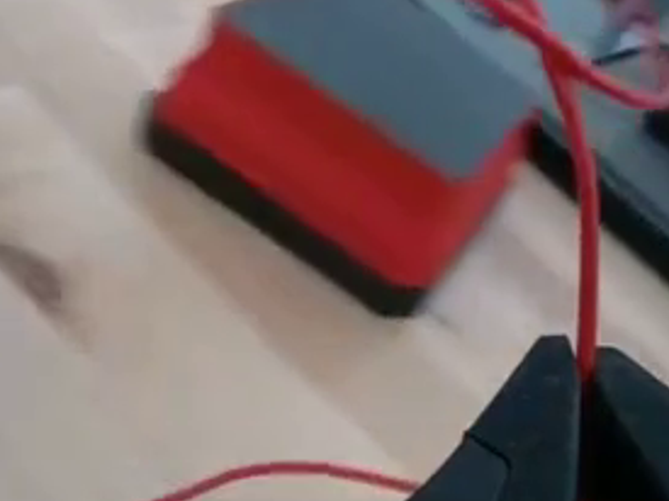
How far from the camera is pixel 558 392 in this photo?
0.083 meters

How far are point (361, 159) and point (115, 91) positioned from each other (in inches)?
3.90

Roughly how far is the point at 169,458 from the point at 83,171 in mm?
101

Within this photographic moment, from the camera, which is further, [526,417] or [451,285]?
[451,285]

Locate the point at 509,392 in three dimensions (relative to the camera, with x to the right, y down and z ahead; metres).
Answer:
(0.019, 0.016, 0.084)

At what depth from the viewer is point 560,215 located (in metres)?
0.348

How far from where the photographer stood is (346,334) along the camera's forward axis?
0.253 m

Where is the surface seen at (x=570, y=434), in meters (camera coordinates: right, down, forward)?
(0.023, 0.018, 0.073)

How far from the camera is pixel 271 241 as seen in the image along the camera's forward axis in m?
0.270

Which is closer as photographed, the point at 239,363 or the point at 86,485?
the point at 86,485

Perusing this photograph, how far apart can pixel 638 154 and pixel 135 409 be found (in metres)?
2.208

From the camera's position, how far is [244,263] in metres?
0.259

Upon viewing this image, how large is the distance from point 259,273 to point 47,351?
6.6cm

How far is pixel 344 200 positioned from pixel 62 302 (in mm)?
84

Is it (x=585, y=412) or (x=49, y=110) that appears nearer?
(x=585, y=412)

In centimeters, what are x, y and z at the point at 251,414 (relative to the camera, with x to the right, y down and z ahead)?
(-2.1, 4.4, 22.1)

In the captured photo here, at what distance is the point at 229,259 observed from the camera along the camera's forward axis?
0.846 feet

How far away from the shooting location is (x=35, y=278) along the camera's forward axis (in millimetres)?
228

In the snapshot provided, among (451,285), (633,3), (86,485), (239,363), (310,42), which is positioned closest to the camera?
(86,485)

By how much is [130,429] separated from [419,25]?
0.179 meters

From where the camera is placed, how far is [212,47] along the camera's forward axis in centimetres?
25.5

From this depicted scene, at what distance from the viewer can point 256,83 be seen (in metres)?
0.252

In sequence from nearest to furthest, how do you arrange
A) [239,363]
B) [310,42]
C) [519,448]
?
[519,448], [239,363], [310,42]
